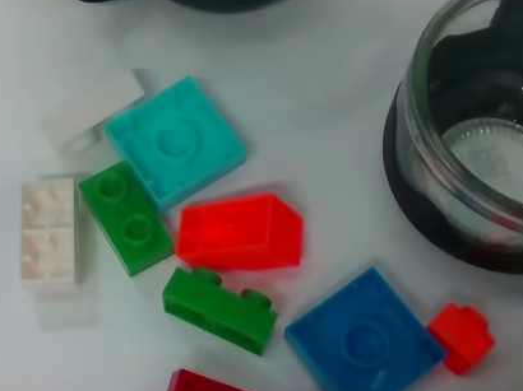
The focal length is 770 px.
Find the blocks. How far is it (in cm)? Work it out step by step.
Pixel: (231, 307)
Endpoints: (169, 281), (272, 330)
Size in pixels = sqrt((272 - 169)^2 + (330 - 281)^2) = 114 px
True size ≈ 3.2 cm
Distance = focal length * true size / size in pixels = 770 * 3.2 / 114 = 21.6 cm
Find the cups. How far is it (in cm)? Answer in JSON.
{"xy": [505, 131], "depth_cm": 24.2}
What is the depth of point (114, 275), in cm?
22.7
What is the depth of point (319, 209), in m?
0.234
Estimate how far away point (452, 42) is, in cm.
21.7
